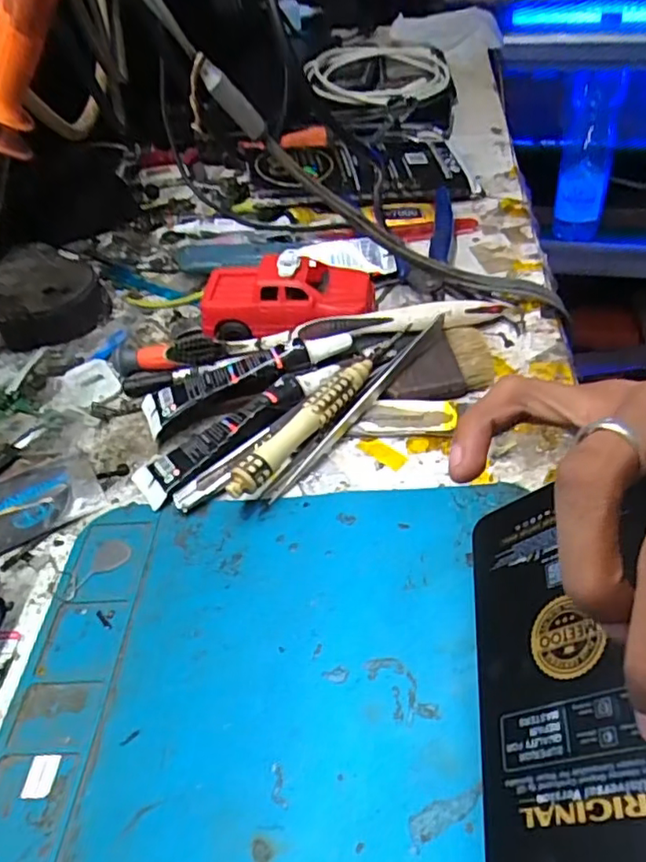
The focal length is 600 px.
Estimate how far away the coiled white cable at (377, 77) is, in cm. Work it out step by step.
Edges: (304, 72), (450, 72)
Real span ~ 14.5 cm
Span in the image = 450 - 304 = 146 px
Distance = focal length * real span / span in the image = 600 * 14.5 / 146 = 59.6 cm
